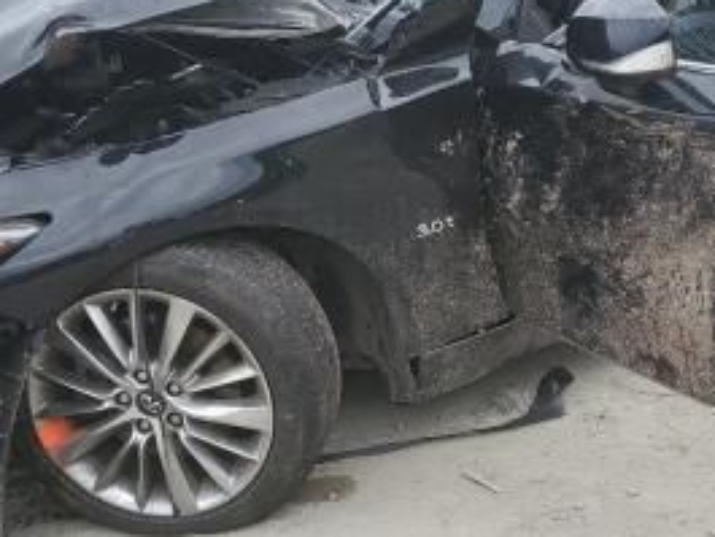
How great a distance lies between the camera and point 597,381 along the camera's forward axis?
405cm

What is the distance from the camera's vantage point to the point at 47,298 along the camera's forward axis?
3.02m

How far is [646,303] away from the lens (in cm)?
310

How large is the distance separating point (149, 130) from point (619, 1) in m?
1.10

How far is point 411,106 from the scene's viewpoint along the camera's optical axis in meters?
3.27

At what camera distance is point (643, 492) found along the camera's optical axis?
3442mm

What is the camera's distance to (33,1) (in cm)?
316

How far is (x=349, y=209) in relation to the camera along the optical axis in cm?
323

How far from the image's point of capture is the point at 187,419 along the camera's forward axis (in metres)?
3.25

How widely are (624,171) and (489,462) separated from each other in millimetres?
951

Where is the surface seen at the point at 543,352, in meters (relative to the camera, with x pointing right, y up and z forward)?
(0.56, -0.25, 4.09)

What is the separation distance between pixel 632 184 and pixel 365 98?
0.66 metres

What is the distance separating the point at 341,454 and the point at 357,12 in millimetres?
1180

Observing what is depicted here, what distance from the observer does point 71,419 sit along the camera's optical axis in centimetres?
325

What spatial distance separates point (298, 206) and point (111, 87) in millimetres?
534

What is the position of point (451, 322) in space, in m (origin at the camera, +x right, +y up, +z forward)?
(0.24, -0.14, 3.43)

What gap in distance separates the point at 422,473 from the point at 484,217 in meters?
0.72

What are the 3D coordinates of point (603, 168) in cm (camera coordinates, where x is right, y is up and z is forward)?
(56, 23, 313)
